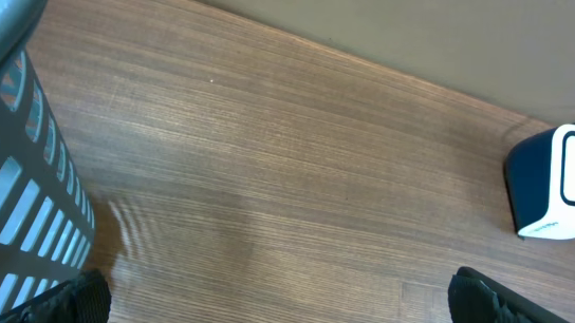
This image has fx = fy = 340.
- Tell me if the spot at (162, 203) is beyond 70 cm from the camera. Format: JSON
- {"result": false}
